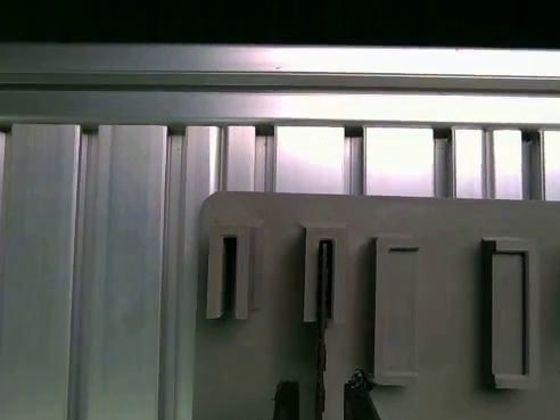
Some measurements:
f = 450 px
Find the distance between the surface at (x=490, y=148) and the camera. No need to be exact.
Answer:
20 centimeters.
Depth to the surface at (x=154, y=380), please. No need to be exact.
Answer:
19 centimeters.
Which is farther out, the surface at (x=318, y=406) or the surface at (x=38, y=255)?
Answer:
The surface at (x=38, y=255).
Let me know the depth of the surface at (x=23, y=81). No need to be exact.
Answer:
20 centimeters.
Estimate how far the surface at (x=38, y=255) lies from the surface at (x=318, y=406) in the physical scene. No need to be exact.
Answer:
14 centimeters.
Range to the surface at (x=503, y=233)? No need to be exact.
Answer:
19 centimeters.
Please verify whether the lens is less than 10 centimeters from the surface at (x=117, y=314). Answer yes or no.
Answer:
No.
